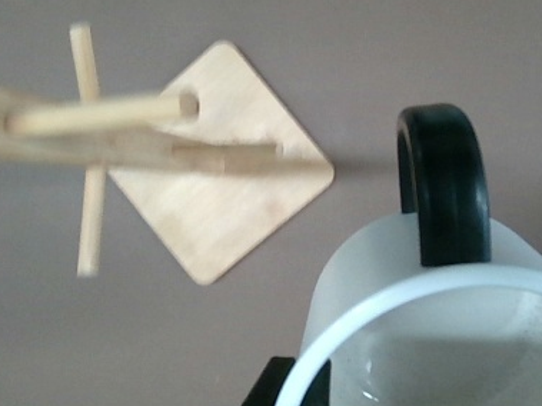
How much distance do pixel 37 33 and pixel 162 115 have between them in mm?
427

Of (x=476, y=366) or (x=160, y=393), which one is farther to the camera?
(x=160, y=393)

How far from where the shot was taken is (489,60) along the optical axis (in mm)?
463

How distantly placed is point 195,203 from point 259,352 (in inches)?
5.78

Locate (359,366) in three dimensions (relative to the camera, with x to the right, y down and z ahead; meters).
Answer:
(0.031, 0.058, 0.193)

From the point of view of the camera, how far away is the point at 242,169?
0.498 m

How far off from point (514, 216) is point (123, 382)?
387mm

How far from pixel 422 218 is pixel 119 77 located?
463 millimetres

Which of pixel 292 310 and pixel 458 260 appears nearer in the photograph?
pixel 458 260

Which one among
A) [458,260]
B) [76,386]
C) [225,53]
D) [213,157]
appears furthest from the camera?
[76,386]

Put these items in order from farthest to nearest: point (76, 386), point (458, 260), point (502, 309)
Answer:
1. point (76, 386)
2. point (502, 309)
3. point (458, 260)

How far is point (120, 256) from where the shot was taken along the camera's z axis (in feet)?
1.740

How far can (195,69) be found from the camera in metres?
0.505

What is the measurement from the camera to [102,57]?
528 millimetres

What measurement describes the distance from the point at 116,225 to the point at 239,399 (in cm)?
19.7

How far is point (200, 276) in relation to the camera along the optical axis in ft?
1.665

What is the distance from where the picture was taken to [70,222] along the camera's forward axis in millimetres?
539

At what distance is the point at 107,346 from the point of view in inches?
21.06

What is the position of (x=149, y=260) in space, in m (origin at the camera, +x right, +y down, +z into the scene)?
(-0.111, 0.053, 0.525)

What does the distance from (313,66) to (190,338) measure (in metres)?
0.271

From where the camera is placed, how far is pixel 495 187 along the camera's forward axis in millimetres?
465

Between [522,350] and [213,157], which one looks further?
[213,157]

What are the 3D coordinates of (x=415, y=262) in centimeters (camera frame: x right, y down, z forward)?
(3.2, 1.3, 11.9)
